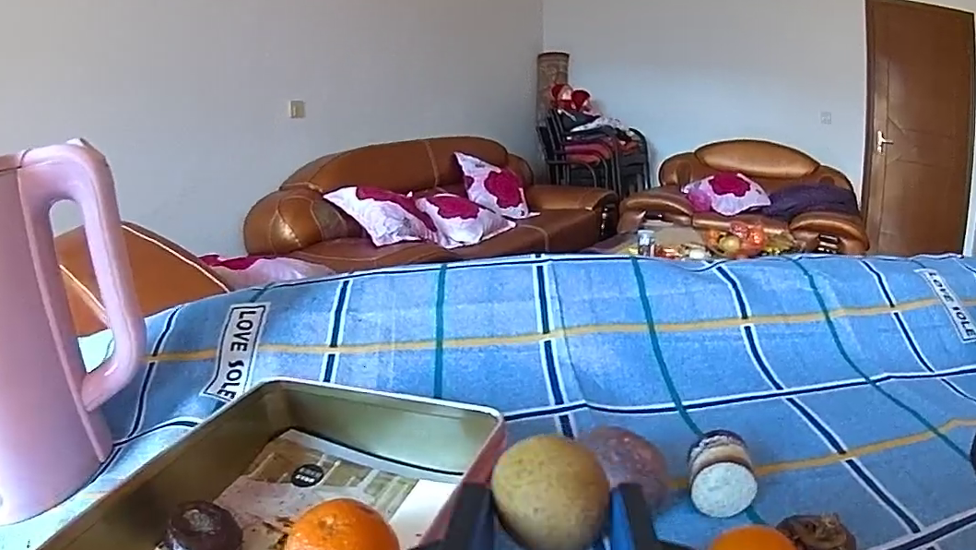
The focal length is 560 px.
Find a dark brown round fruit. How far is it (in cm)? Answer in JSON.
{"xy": [205, 536], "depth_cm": 20.1}
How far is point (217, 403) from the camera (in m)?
0.34
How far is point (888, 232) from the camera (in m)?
3.58
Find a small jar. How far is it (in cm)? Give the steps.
Position in the image: (722, 474)
Opposite edges: (723, 430), (723, 517)
Size in pixels = 517 - 430 = 87 px
Real size ≈ 4.2 cm
Distance from the camera = focal length · real size / size in pixels = 560 · 4.2 / 87 = 27.0 cm
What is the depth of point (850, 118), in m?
3.42
